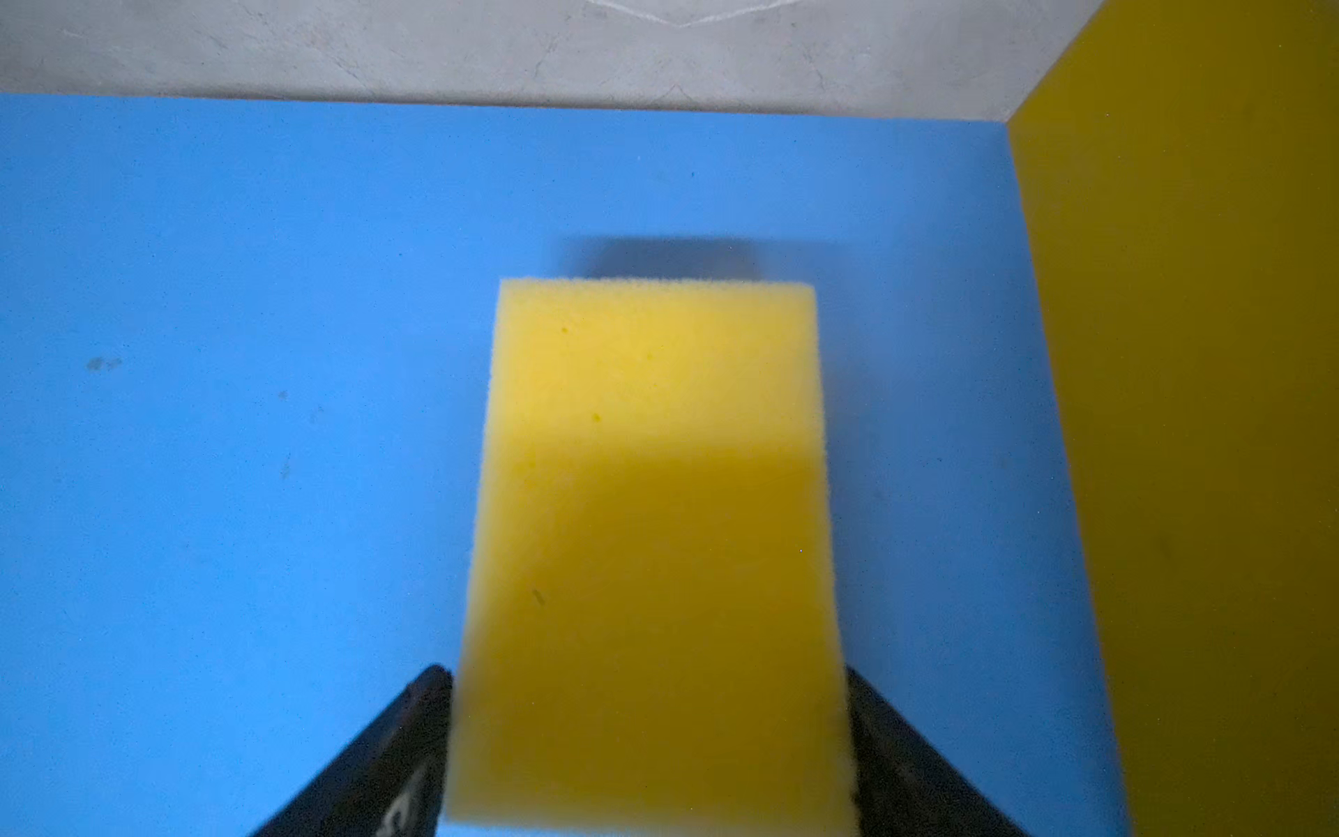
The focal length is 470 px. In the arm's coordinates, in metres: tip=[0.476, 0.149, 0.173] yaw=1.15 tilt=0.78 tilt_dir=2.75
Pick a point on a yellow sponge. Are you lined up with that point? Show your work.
Yellow sponge: pixel (653, 471)
Spot straight below the gripper: (634, 687)
Gap right in the picture ≈ 0.004 m
Gap up in the picture ≈ 0.038 m
Picture right, in the arm's axes = (cos(yaw), sin(yaw)) = (cos(1.15), sin(1.15)) = (0.408, 0.913)
Picture up, in the arm's axes = (-sin(yaw), cos(yaw)) = (-0.913, 0.408)
Move = gap right × picture right + gap up × picture up = 0.004 × (0.408, 0.913) + 0.038 × (-0.913, 0.408) = (-0.033, 0.019) m
Goal = tip + move = (0.476, 0.149) + (-0.033, 0.019) = (0.443, 0.168) m
Distance to move = √((-0.033)² + 0.019²) = 0.038 m
Lined up (within 0.02 m)? 0.038 ≥ 0.02, so no
